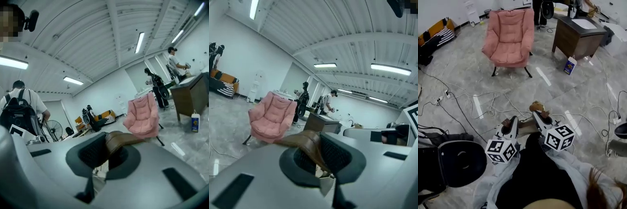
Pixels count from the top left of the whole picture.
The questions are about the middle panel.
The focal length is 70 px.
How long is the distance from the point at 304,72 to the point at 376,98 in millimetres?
4751

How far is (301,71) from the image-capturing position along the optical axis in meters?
4.041

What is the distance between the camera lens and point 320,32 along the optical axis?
148.5 cm

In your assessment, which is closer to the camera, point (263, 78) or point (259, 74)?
point (259, 74)

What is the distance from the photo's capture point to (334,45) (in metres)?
1.799

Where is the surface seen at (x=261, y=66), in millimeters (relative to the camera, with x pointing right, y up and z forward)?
(-2205, 1542, 2419)

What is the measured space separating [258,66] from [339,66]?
346.7cm

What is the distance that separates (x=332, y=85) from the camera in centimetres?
507.1

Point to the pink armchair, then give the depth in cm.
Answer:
[272,117], 121.8 cm

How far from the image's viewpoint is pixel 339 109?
18.335 ft

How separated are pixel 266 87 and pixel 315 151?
3.592 metres

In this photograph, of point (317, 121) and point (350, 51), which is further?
point (350, 51)

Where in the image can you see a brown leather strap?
[306,143]

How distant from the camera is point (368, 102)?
4.332m

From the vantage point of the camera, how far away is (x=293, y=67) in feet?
11.739

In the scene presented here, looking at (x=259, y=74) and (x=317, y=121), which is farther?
(x=259, y=74)

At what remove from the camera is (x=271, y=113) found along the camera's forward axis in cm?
123.9

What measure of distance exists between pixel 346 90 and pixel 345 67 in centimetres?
243.2

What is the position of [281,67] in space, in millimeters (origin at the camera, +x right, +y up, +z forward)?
(-1549, 1748, 3080)
